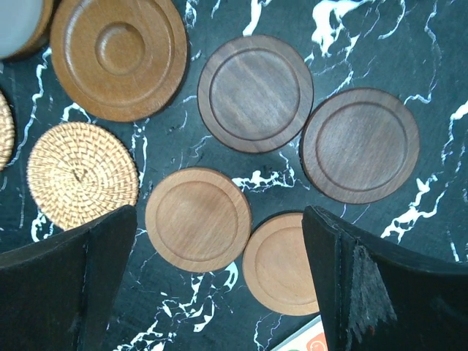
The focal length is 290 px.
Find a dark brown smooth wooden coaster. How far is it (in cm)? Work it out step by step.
Position in the image: (256, 87)
Opposite edges: (255, 36), (255, 152)
Apparent size = 152 - 36 = 116 px
Real size: about 8.7 cm
Distance from the camera = focal length * real size / apparent size = 290 * 8.7 / 116 = 21.8 cm
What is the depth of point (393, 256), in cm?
7.8
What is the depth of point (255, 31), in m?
0.22
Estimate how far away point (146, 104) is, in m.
0.22
